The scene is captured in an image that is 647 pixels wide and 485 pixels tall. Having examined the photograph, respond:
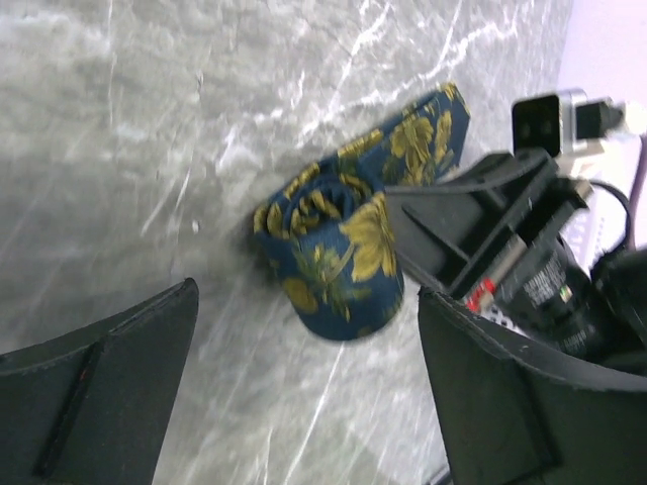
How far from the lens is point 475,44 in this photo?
0.346 metres

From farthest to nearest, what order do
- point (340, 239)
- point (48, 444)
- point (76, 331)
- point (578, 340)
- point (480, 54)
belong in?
1. point (480, 54)
2. point (578, 340)
3. point (340, 239)
4. point (76, 331)
5. point (48, 444)

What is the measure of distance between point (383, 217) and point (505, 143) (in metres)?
0.369

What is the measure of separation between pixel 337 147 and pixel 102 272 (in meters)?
0.137

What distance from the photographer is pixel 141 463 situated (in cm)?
10.5

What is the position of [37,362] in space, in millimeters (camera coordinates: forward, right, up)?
(74, -54, -22)

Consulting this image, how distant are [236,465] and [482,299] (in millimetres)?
155

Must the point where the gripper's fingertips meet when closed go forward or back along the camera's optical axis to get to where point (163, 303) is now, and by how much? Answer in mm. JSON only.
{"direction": "back", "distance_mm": 30}

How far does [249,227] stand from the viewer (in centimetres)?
18.4

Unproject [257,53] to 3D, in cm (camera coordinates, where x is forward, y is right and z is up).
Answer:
(17.1, -2.8, 8.3)

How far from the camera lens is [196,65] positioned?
15.1 cm

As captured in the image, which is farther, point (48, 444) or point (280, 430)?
point (280, 430)

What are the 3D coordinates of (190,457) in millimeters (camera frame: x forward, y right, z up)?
(180, -60, -97)

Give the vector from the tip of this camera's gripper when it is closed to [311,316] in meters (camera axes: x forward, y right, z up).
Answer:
(0.011, 0.002, -0.011)

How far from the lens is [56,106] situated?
0.388 ft

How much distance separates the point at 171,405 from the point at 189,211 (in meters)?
0.073

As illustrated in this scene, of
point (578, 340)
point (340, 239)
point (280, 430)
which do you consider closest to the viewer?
point (340, 239)

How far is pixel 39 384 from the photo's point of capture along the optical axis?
68mm

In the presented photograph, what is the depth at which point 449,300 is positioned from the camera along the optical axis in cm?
12.5

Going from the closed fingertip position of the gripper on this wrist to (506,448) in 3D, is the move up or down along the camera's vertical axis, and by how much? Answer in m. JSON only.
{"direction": "down", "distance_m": 0.022}

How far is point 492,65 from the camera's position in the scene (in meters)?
0.384

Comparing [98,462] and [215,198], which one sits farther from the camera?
[215,198]

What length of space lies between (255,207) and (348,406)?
0.561 feet

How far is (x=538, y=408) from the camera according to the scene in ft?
0.214

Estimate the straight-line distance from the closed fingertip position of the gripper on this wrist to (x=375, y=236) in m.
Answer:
0.034

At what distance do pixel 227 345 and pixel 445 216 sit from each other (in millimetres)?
136

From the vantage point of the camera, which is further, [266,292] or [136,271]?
[266,292]
